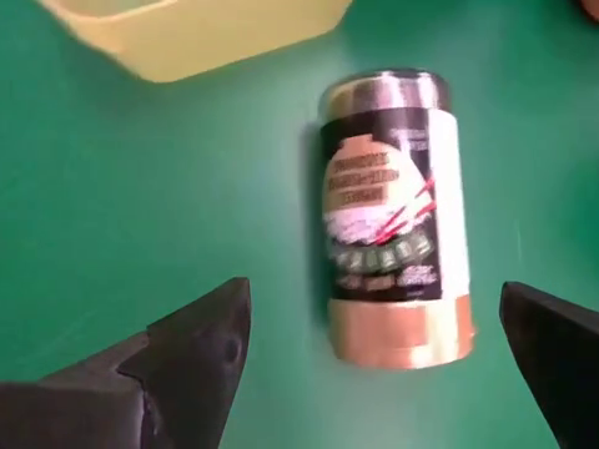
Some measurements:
Operator: Not the pixel distance, the real one: how far is the spot at (134, 171) from the spot at (255, 112)?
Robot: 6 cm
Operator: Measure the jar located at (393, 218) to the spot at (252, 89), straight line.
Robot: 10 cm
Operator: Tell me if the jar located at (393, 218) is nearer to the camera than 30 cm. Write 1 for yes and 0 for no.
Robot: 1
Operator: Is the camera closer to the spot at (134, 171) than to the spot at (557, 387)? Write 1 for yes and 0 for no.
Robot: 0
